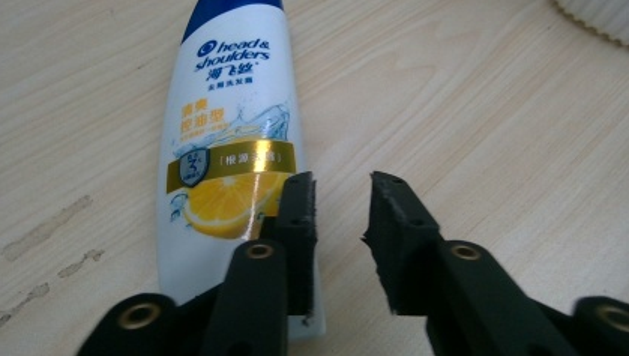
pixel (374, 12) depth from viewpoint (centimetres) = 20.2
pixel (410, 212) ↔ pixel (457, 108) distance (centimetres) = 11.6
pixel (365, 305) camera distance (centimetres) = 13.3
